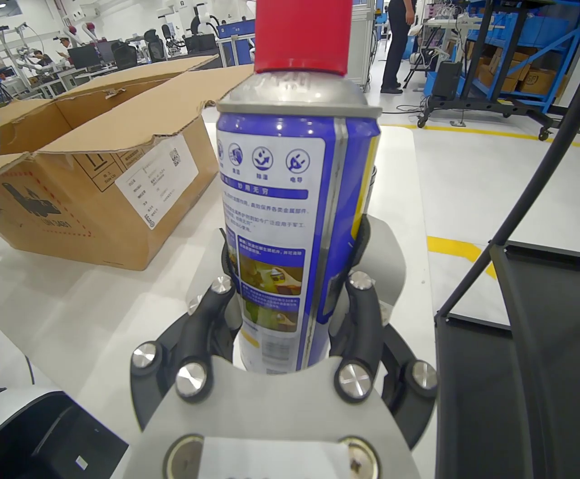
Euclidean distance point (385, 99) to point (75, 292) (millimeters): 3301
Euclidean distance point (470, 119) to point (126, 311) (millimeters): 2852
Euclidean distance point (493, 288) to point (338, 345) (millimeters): 1126
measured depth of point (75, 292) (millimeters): 257
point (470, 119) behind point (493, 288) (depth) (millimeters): 1101
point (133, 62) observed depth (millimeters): 3184
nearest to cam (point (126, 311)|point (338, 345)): point (338, 345)
